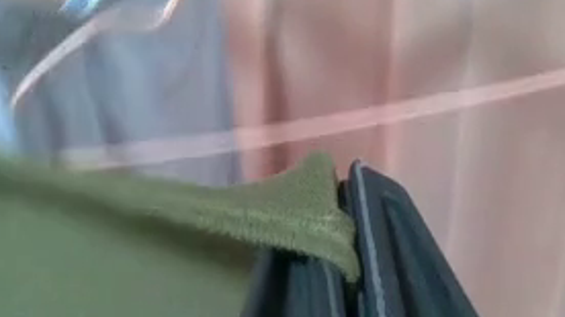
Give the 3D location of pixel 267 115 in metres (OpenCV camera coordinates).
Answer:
(-0.014, -0.043, 0.699)

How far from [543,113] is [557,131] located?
0.02m

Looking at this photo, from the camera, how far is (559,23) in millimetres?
525

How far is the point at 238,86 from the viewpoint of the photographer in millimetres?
701

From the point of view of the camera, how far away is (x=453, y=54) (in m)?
0.58

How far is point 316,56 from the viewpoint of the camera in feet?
2.12

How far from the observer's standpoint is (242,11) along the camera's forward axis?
0.67m

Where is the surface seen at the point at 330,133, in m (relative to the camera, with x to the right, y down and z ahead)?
(0.049, -0.023, 0.666)

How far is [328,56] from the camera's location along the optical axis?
638 millimetres

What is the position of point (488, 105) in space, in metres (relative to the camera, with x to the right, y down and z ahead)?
(0.178, -0.045, 0.575)

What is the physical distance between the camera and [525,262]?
1.993 ft

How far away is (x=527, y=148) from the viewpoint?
0.57 meters

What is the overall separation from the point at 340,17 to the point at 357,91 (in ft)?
0.23

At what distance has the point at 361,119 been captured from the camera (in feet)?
2.10
